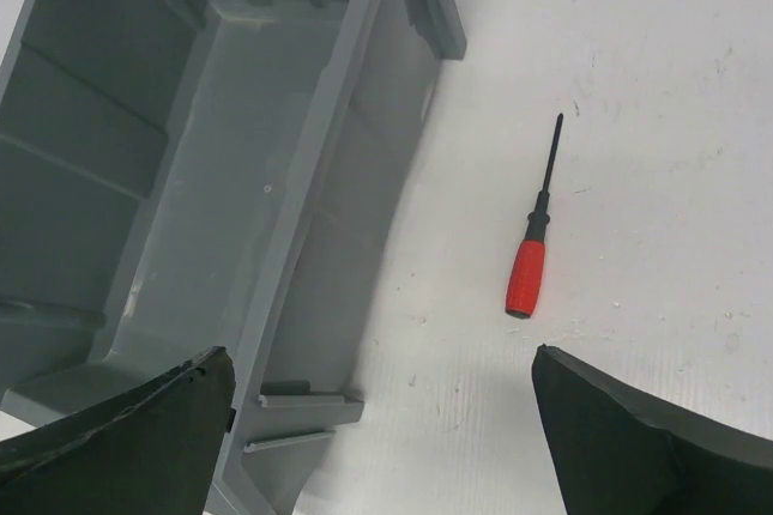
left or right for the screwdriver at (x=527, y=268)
right
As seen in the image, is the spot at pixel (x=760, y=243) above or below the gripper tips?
above
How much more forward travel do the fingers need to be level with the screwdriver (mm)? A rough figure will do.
174
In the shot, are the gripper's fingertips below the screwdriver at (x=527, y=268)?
yes
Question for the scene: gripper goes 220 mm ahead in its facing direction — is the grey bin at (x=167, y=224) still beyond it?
yes
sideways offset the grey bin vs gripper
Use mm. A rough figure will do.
left: 220
